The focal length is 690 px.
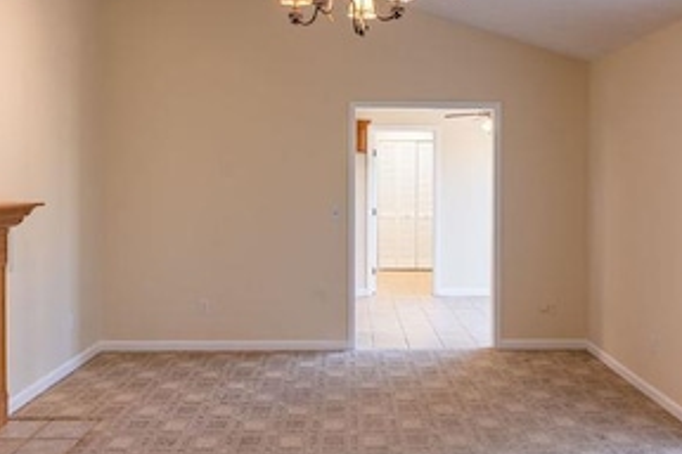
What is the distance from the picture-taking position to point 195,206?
581 cm

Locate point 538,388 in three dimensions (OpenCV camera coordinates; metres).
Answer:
(1.39, 1.12, 4.84)

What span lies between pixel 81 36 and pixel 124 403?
275 centimetres

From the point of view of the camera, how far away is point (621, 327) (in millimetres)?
5157

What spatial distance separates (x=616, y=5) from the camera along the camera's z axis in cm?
410

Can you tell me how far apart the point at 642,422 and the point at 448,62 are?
314 cm

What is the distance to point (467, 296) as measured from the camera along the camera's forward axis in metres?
8.62

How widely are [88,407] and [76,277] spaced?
1.24 meters

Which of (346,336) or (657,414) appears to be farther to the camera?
(346,336)

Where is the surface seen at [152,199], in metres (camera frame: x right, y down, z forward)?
(-1.55, -0.25, 5.80)

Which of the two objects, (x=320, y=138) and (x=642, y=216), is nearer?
(x=642, y=216)

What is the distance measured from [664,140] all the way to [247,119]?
10.6 feet

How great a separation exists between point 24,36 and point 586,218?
4.51 meters

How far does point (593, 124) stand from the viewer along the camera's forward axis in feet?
18.4

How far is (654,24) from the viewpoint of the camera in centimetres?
427

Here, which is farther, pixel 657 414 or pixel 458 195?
pixel 458 195

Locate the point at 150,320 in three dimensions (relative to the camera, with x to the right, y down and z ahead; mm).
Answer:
(-1570, 757, 5892)

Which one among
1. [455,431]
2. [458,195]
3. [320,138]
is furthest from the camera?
[458,195]

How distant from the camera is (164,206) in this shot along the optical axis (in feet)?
19.0

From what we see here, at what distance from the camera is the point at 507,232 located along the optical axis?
19.2ft

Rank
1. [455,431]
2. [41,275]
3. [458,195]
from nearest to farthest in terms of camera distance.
[455,431] → [41,275] → [458,195]

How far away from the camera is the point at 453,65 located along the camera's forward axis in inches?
225

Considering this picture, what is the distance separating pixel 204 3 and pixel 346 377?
3.24 m
